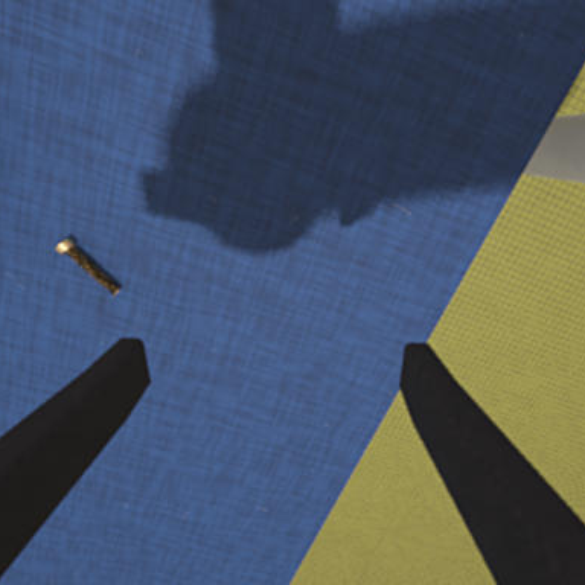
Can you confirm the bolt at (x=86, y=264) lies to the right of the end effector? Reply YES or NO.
NO
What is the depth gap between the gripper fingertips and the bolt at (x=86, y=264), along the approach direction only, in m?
0.140 meters
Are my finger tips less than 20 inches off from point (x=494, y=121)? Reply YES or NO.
YES
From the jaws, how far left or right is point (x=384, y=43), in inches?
2.1 inches right
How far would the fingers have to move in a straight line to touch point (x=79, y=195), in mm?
206 millimeters
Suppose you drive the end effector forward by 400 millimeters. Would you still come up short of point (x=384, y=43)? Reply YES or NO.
NO
